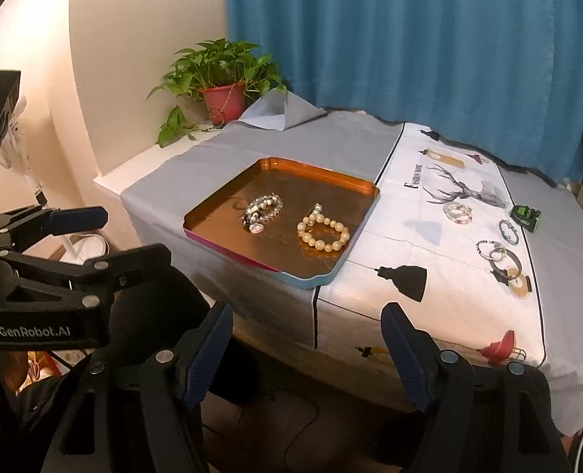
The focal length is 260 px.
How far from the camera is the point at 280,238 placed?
1.187 feet

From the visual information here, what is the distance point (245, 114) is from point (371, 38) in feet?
1.574

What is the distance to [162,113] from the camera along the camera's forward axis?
2.305 ft

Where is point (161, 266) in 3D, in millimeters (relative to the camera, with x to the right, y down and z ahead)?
(-72, 17, 129)

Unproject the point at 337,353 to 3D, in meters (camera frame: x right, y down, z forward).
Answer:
(0.074, 0.193, 0.389)

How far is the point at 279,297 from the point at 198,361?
0.894 ft

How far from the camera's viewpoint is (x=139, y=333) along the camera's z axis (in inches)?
9.92

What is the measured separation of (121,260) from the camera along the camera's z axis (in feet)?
0.339

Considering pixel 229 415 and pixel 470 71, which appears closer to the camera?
pixel 470 71

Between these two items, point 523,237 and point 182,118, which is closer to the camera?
point 523,237

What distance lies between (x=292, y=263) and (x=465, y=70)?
2.246 ft

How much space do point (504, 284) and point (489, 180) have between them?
357mm

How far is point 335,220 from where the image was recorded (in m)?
0.385

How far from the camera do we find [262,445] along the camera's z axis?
527 mm

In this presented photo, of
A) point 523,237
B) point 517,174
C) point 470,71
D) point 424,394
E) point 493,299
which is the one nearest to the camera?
point 424,394

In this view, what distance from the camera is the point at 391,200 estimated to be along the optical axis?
421 millimetres

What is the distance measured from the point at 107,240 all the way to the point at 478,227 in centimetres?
142.0

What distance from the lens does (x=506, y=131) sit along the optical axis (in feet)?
1.580

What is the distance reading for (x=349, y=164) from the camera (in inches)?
20.62

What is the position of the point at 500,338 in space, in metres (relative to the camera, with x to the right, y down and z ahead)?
(0.246, 0.122, 0.211)

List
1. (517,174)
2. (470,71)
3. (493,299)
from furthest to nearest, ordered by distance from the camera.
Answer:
(517,174) > (470,71) > (493,299)

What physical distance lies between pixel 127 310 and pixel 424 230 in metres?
0.436

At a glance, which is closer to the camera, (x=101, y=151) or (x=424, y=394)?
(x=424, y=394)
